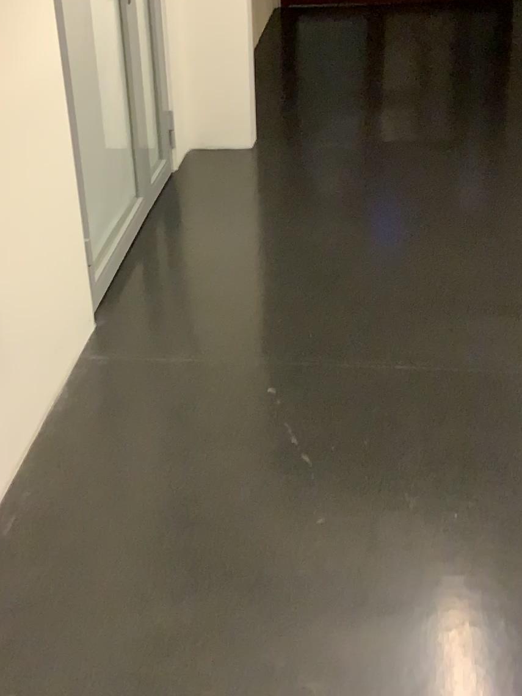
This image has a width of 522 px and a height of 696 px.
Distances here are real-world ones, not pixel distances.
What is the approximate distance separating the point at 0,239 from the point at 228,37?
2429 mm

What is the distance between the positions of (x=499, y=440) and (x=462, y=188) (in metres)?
1.78

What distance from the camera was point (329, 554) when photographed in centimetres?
225

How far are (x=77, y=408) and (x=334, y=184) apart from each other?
6.19 ft

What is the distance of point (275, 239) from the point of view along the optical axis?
3.74 m

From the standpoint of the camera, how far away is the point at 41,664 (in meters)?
2.00

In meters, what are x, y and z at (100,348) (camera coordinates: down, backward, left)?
(0.00, -3.05, 0.50)

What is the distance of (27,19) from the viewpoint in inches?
97.4

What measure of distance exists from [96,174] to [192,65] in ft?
4.24

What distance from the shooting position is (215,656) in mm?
2006

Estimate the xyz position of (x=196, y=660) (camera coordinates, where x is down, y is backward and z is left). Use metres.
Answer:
(0.62, -2.00, 0.13)

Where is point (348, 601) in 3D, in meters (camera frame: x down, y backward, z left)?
(0.53, -2.13, -0.18)

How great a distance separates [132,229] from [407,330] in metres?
1.27

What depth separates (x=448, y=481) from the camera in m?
2.46

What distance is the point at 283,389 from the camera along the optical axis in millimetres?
2832

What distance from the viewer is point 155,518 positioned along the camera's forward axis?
2365mm

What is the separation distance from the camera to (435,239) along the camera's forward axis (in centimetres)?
370
